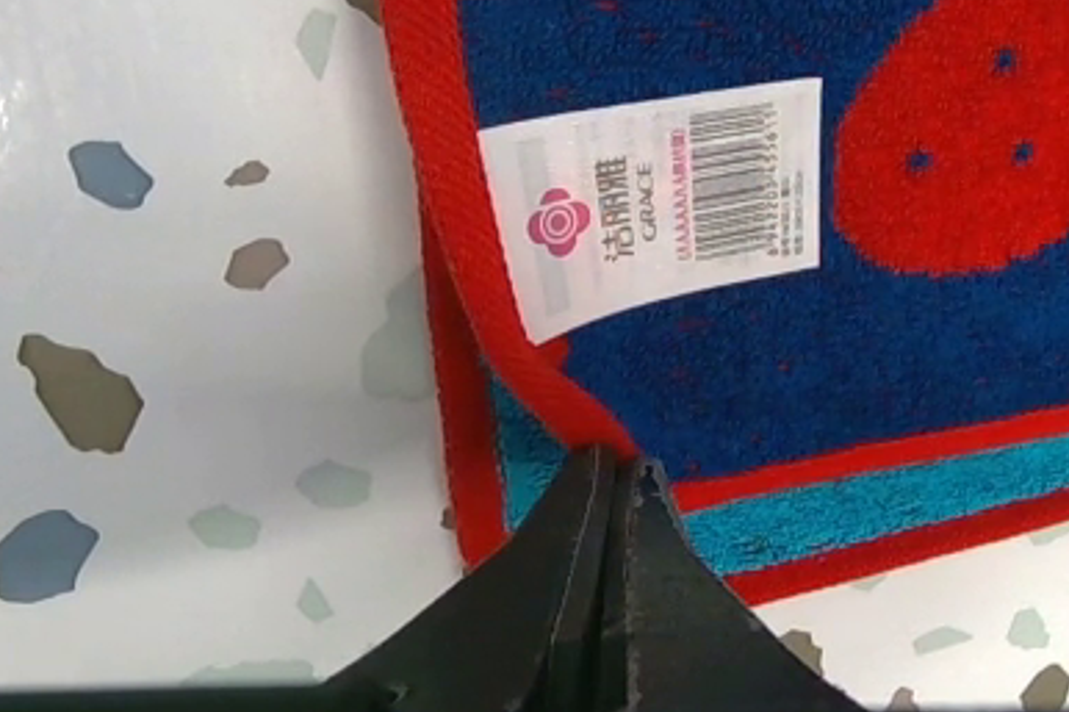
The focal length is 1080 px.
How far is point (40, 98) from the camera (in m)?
0.125
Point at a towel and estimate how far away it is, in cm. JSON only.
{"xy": [967, 54], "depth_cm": 16.3}
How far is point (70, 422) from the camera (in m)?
0.142
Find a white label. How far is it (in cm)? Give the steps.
Pixel: (635, 203)
Edges: (501, 238), (819, 174)
Size in pixels = √((819 - 501)² + (238 - 174)²) = 324 px
True size ≈ 4.9 cm
Distance from the camera = focal length × true size / size in pixels = 1080 × 4.9 / 324 = 16.3 cm
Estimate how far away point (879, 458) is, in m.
0.193
